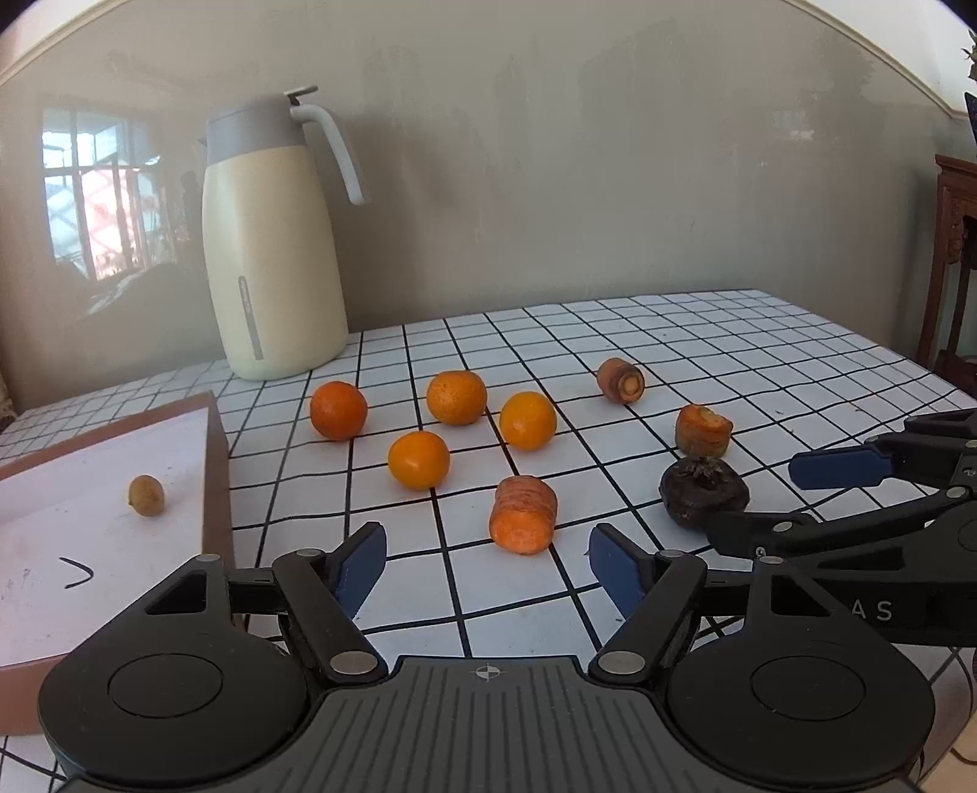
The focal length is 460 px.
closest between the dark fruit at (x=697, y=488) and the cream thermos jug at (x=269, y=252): dark fruit
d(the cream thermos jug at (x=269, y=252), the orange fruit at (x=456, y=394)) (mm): 227
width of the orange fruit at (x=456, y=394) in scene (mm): 40
